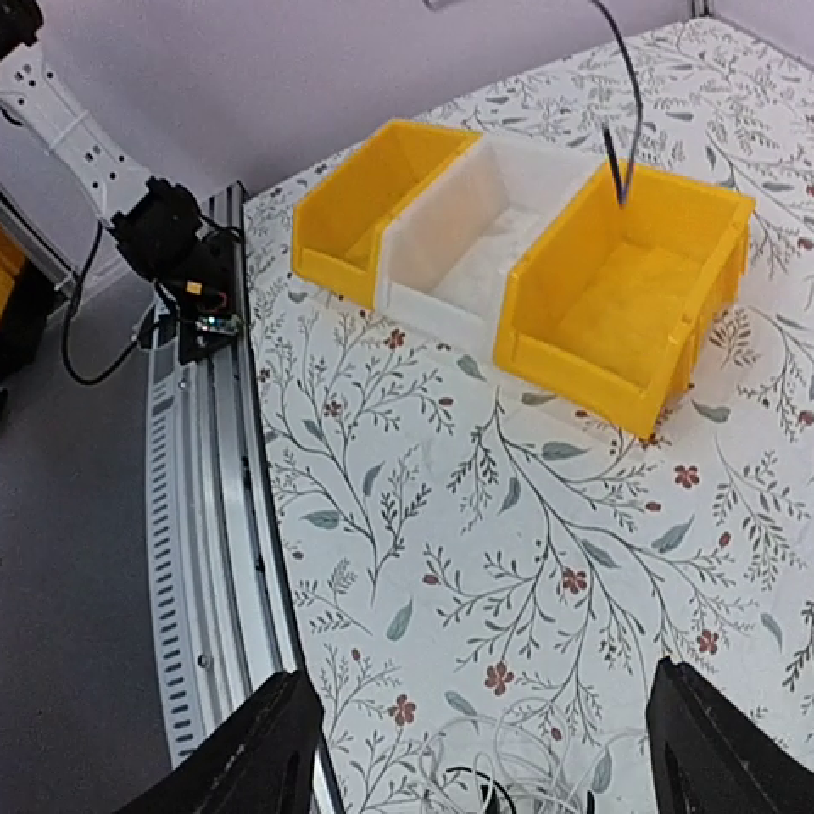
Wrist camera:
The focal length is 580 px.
I need to center on the yellow bin seen at x=614, y=297. Shift left or right? Right
What forward distance along the tool axis separates the fingertips from the table cover seen at x=494, y=551? Say it as you would aloud. Two hundred twenty millimetres
Give the lateral move that would center the gripper on the white bin seen at x=453, y=246. Say it as you would aloud. Left fifteen millimetres
What is the forward (approach-axis) distance from the jaw tips to the white bin seen at x=453, y=246? Say it as you would aloud. Four hundred thirty-four millimetres
